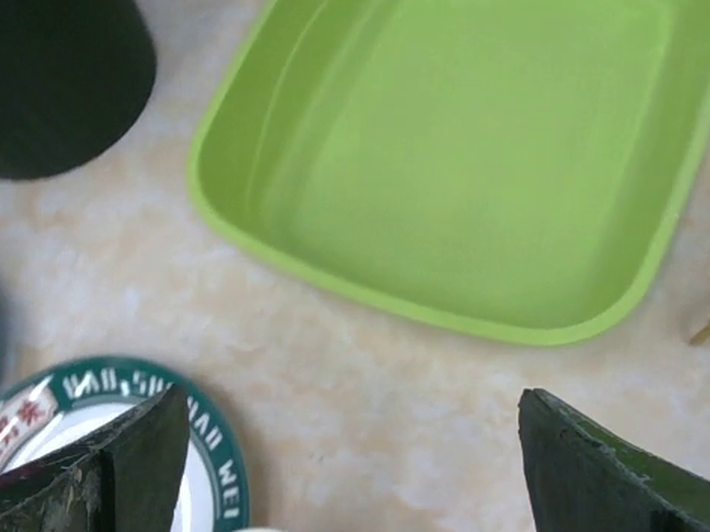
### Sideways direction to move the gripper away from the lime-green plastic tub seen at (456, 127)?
Left

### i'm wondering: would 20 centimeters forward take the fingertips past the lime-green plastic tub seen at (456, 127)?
No

